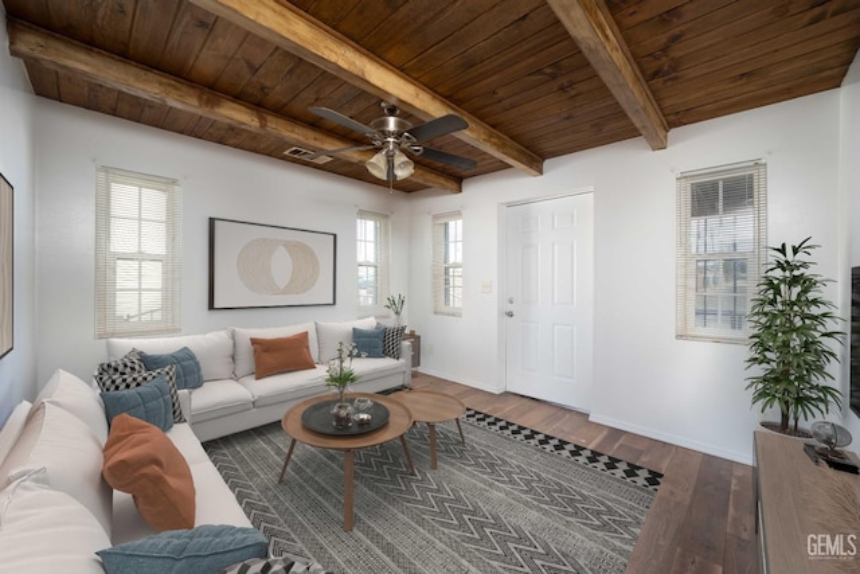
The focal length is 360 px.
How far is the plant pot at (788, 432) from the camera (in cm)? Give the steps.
Opposite edges: (759, 423), (811, 436)
Real span ≈ 34.8 cm
Apparent span = √((811 - 759)² + (436 - 423)²) = 54 px
Depth = focal length · real span / apparent span = 360 · 34.8 / 54 = 232.0 cm
